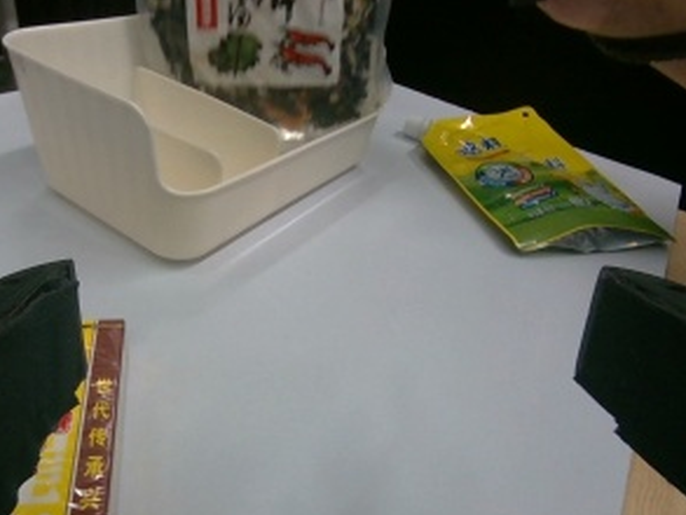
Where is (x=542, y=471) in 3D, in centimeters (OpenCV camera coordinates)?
(8.3, 9.0, 22.3)

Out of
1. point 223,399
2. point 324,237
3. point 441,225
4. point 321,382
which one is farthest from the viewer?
point 441,225

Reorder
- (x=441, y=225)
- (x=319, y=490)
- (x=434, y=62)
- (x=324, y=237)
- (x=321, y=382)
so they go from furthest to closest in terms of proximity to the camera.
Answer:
(x=434, y=62)
(x=441, y=225)
(x=324, y=237)
(x=321, y=382)
(x=319, y=490)

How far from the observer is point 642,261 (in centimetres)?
39.0

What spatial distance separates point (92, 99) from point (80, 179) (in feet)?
0.20

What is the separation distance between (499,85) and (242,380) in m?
0.78

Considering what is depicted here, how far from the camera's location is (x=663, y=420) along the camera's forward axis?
76mm

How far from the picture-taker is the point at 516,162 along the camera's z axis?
429 mm

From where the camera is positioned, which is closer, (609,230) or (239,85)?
(239,85)

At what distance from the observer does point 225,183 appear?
0.25 m

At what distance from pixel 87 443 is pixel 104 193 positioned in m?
0.15

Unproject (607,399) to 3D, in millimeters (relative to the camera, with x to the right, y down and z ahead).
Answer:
(42, 23, 85)

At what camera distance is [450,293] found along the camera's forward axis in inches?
12.12

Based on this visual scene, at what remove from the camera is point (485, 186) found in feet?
1.32

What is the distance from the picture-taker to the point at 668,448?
2.98 inches

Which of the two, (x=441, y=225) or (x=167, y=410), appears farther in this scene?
(x=441, y=225)

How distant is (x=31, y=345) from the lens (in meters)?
0.07

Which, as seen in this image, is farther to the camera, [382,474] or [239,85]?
[239,85]

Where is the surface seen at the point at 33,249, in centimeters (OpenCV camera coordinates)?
(-16.8, -0.5, 25.8)

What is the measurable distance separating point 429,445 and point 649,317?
15.8cm

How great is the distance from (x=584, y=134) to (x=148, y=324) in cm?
77.3

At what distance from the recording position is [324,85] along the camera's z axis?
14.04 inches

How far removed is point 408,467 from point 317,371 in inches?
2.27
